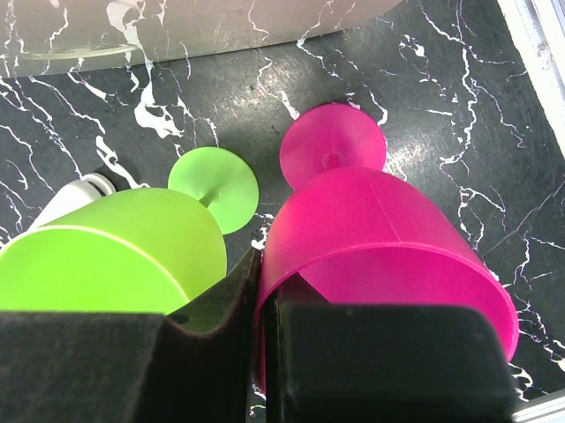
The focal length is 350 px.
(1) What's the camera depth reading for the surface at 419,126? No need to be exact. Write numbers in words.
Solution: twenty-five centimetres
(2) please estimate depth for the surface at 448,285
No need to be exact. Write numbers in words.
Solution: thirteen centimetres
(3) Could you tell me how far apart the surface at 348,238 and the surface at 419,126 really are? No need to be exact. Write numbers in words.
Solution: nineteen centimetres
